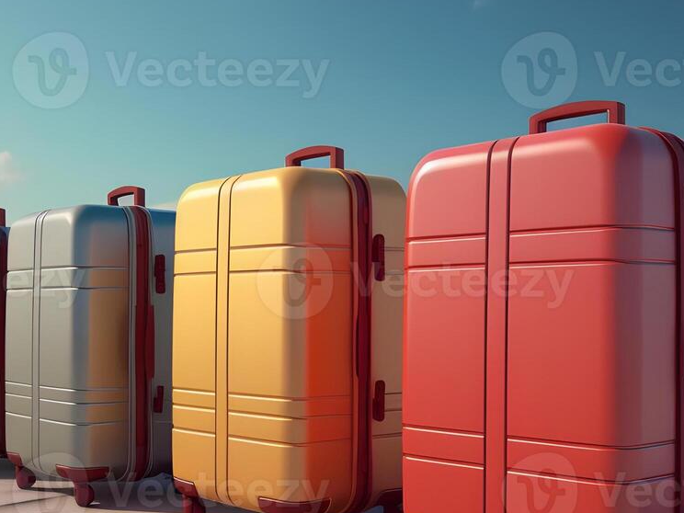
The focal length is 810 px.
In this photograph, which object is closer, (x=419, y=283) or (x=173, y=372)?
(x=419, y=283)

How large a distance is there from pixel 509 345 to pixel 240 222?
1.70 meters

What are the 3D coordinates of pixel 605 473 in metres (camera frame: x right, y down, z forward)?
(1.05, 0.88, 3.38)

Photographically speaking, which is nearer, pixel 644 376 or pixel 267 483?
pixel 644 376

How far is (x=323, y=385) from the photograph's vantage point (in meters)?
4.39

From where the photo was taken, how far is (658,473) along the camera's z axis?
11.5ft

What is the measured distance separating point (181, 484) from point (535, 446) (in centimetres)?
232

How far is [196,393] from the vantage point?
15.7 ft

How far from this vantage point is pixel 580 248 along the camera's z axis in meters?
3.47

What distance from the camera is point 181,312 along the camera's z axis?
494cm

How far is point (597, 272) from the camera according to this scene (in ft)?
11.3

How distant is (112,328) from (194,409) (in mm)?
985

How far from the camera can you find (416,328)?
396 cm

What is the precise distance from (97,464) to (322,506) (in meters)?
1.75

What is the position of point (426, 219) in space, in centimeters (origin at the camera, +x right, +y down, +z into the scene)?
(38, -17, 395)

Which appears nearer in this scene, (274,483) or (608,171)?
(608,171)

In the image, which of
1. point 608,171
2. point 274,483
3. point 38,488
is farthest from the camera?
point 38,488

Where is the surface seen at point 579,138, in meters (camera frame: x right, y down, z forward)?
(0.95, -0.47, 3.51)

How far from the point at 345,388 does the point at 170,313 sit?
5.52ft

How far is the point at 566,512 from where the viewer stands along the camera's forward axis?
11.3 ft

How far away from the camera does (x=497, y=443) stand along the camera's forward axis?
365cm

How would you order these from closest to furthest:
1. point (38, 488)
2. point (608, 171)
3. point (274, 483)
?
point (608, 171)
point (274, 483)
point (38, 488)

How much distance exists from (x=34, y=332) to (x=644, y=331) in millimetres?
3990
